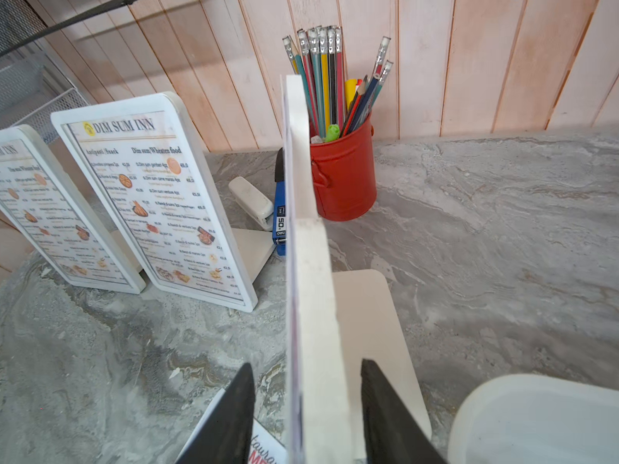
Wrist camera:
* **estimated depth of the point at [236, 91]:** 49 cm
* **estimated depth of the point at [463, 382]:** 21 cm
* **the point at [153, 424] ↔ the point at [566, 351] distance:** 38 cm
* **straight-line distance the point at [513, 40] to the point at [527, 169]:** 15 cm
